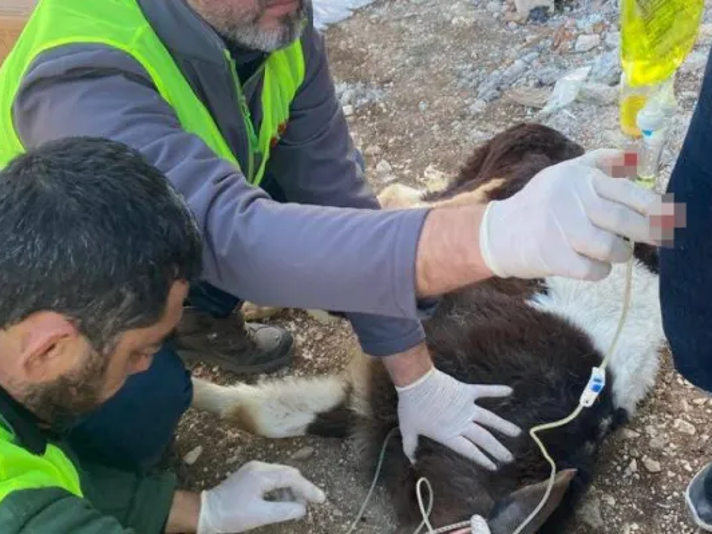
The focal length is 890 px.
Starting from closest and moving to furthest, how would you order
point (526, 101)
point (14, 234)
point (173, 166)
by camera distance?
1. point (14, 234)
2. point (173, 166)
3. point (526, 101)

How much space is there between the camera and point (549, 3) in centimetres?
442

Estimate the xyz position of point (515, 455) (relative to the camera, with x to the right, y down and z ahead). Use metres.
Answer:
(0.44, 0.52, 2.47)

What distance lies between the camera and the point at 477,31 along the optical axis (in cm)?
453

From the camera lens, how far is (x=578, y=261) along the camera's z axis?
1487 mm

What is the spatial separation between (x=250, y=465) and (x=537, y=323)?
1.02 m

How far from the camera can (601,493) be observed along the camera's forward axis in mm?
2654

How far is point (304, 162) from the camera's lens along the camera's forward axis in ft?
8.78

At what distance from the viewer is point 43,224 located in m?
1.40

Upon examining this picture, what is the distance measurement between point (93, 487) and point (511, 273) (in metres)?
1.19

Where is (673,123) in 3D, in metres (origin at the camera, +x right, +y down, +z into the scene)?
(1.27, -0.57, 3.60)

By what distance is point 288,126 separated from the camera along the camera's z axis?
105 inches

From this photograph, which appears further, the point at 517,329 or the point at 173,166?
the point at 517,329

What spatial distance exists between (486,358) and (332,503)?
65cm

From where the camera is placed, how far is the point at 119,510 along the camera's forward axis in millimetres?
2151

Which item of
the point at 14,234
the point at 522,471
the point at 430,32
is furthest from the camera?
the point at 430,32

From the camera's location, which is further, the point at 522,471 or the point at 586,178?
the point at 522,471

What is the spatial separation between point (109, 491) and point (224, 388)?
0.85m

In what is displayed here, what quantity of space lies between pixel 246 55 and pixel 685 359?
1239mm

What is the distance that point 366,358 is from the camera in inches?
114

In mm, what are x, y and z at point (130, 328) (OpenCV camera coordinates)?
(-392, 107, 1524)

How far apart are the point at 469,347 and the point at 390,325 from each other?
458 millimetres
